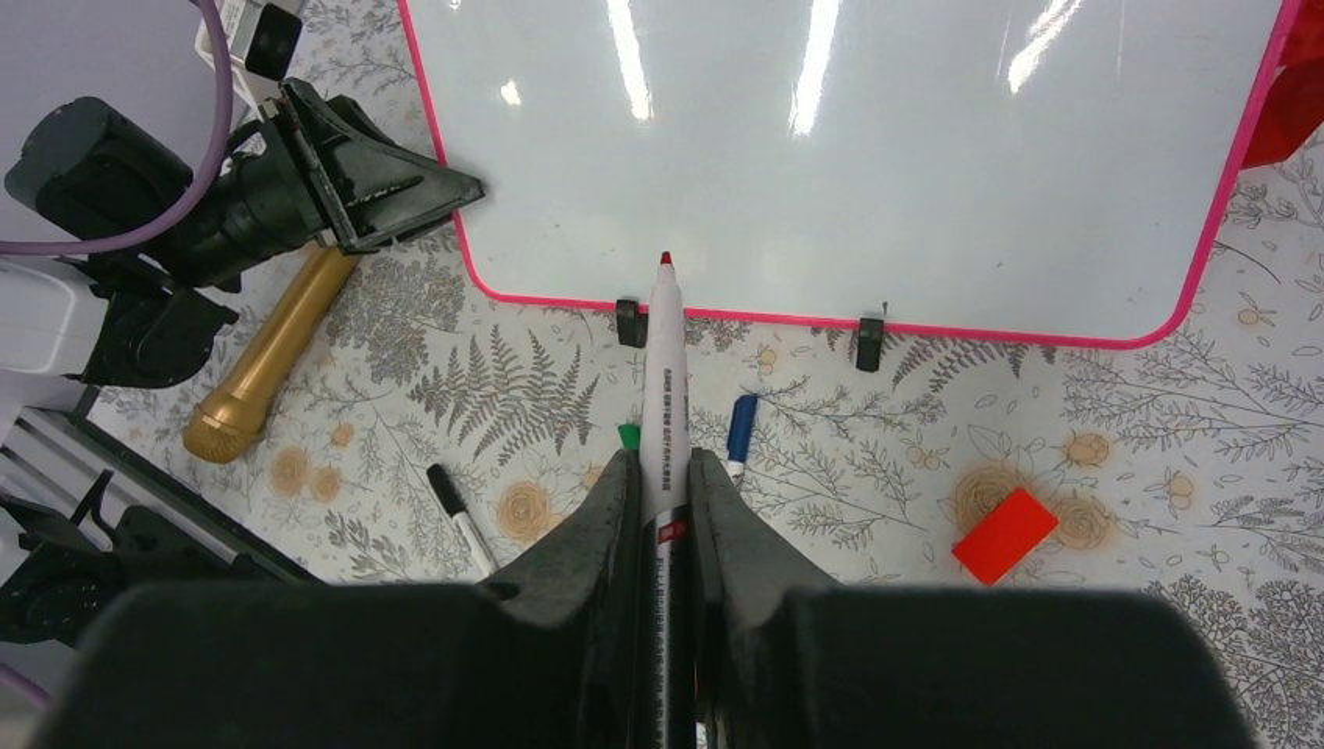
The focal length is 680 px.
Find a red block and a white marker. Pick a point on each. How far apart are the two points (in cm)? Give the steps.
Red block: at (1018, 523), depth ≈ 35.0 cm
White marker: at (664, 475), depth ≈ 12.8 cm
Gap in the image plane ≈ 19.2 cm
Depth gap = 35.0 - 12.8 = 22.2 cm
Total distance = sqrt(gap in the image plane^2 + depth gap^2) = sqrt(19.2^2 + 22.2^2) = 29.4 cm
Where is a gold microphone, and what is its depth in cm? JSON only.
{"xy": [222, 429], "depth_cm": 51.2}
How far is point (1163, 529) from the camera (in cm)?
34.0
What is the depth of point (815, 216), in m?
0.365
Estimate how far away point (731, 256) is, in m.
0.398
